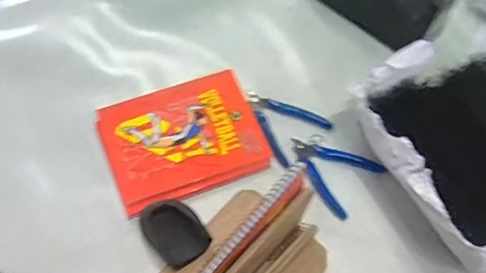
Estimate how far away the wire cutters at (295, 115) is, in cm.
63.7
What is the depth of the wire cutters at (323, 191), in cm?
59.9
